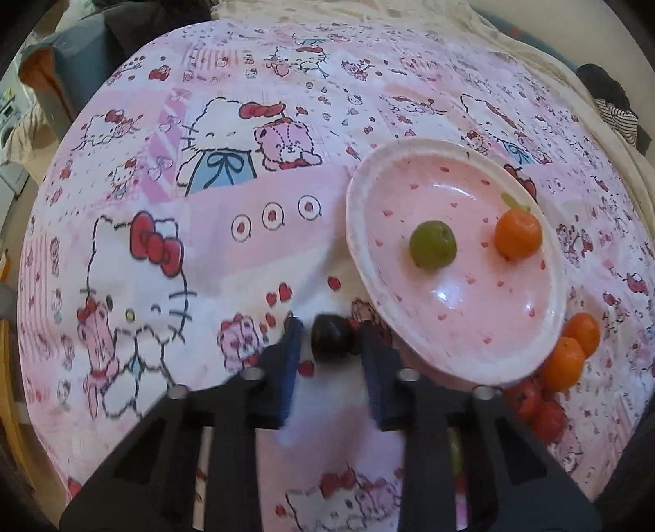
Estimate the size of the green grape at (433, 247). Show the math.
True size ~ 3.2 cm
Edges: (422, 222), (442, 268)
Apparent size = sqrt((442 - 422)**2 + (268 - 222)**2) = 50 px
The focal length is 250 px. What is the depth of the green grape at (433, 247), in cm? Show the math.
Distance from the camera = focal length * true size / apparent size = 250 * 3.2 / 50 = 16.0 cm
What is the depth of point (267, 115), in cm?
19.0
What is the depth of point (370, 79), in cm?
26.1
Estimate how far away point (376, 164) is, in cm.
17.0
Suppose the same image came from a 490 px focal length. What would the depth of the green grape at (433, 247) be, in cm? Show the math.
Distance from the camera = focal length * true size / apparent size = 490 * 3.2 / 50 = 31.4 cm
